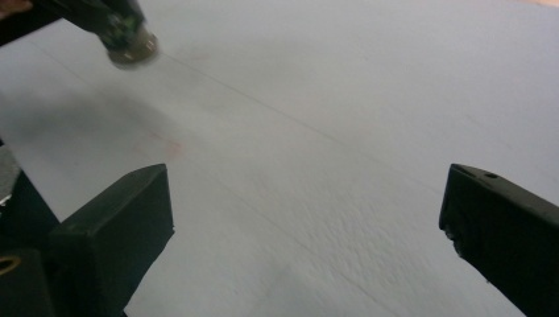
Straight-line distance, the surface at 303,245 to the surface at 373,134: 11.7cm.
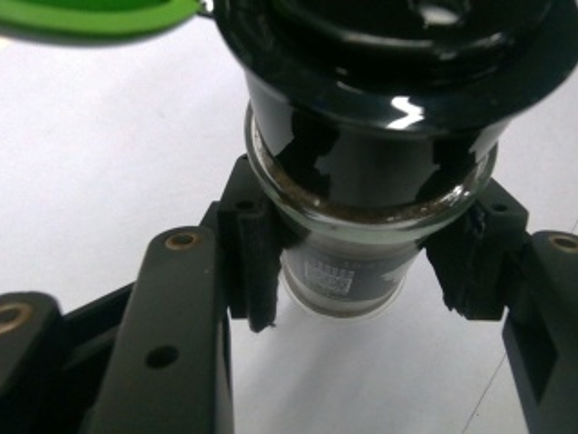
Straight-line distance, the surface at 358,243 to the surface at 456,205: 2.1cm.
